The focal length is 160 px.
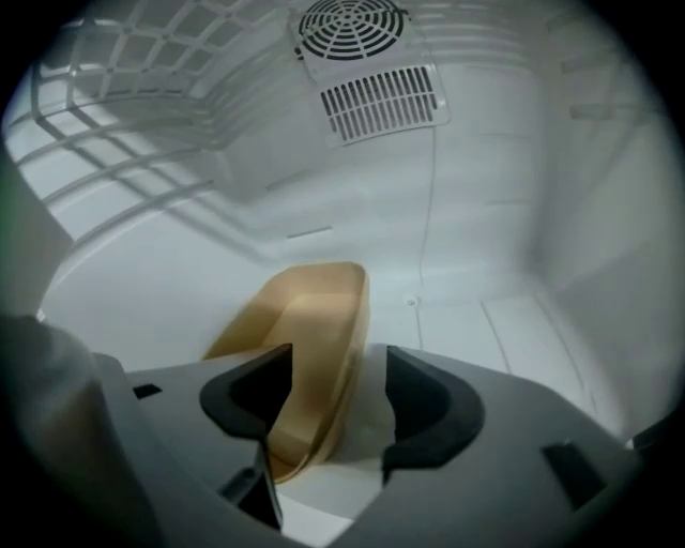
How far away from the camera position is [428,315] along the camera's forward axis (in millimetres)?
137

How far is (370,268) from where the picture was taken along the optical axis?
186mm

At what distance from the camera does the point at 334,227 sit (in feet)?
0.553

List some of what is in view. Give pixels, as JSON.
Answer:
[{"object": "tan plastic container", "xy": [305, 316]}, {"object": "wire shelf", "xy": [108, 72]}]

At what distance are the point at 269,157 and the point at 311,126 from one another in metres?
0.053

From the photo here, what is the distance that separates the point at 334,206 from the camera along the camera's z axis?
0.155 metres

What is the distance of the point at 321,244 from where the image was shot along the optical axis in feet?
0.602

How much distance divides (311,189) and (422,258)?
13.7cm

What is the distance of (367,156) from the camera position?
0.399 feet

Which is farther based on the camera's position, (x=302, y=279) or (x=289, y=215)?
(x=289, y=215)

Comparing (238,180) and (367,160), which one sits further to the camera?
(238,180)

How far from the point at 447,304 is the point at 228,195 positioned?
0.266 m

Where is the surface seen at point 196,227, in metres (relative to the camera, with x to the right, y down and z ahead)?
(-0.146, -0.043, 0.127)

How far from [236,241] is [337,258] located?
12.5 cm

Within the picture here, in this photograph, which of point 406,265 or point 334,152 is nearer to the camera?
point 334,152

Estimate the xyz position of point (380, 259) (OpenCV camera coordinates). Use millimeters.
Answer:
(44, -12, 179)

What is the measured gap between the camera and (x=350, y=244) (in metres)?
0.176

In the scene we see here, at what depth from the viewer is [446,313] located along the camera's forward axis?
133 mm
